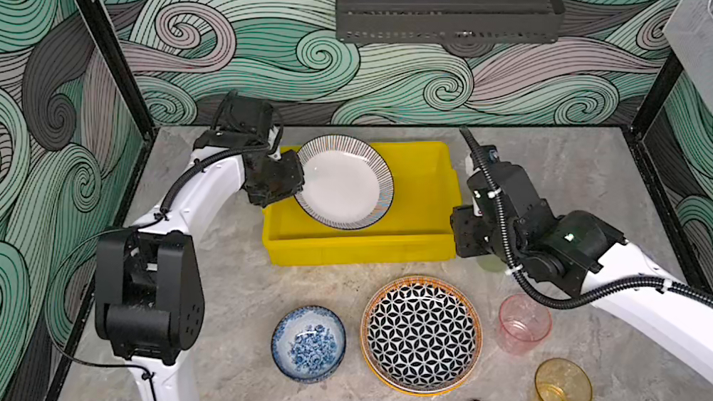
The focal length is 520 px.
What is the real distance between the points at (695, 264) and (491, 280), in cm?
44.0
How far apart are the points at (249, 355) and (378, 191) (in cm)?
37.3
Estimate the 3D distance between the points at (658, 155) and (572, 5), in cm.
44.2
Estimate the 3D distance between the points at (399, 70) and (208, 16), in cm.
41.8
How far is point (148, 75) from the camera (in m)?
1.161
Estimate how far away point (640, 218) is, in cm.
106.8
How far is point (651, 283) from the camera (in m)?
0.480
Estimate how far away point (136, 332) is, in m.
0.521
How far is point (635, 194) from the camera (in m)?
1.118
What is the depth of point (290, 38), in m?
1.098
